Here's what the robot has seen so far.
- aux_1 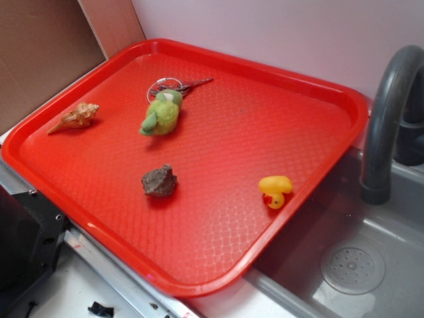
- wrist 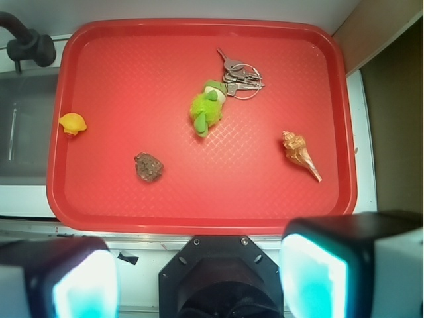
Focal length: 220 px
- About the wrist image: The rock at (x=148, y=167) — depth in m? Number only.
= 0.275
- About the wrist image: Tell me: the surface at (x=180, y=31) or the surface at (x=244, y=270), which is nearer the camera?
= surface at (x=244, y=270)
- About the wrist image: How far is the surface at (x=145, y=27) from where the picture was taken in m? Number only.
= 0.313
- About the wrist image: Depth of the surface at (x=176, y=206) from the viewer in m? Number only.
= 0.293
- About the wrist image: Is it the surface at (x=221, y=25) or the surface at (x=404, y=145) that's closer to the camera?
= surface at (x=404, y=145)
